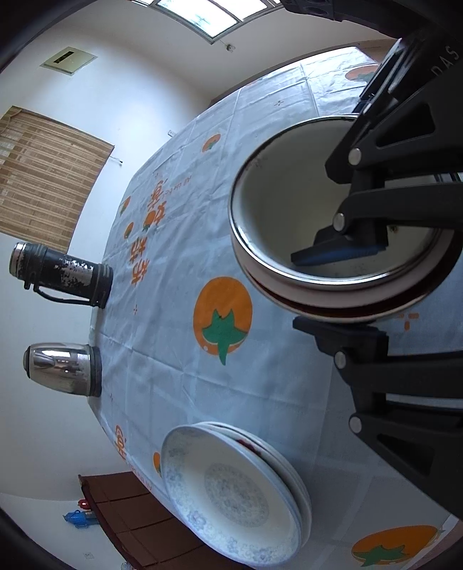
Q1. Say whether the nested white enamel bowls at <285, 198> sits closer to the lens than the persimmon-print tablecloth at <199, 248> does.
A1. Yep

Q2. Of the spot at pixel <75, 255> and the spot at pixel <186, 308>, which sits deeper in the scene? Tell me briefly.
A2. The spot at pixel <75, 255> is the farther one.

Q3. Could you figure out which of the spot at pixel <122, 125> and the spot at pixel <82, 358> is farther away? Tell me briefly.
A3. The spot at pixel <122, 125> is deeper.

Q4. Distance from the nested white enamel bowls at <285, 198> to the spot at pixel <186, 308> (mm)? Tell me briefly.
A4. About 205 mm apart.

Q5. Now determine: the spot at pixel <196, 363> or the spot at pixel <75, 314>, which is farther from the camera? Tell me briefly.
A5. The spot at pixel <75, 314>, it's more distant.

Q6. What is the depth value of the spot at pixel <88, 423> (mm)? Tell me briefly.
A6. Estimated at 1344 mm.

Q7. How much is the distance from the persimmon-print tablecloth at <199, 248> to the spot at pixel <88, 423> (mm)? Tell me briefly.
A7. Just about 2151 mm.

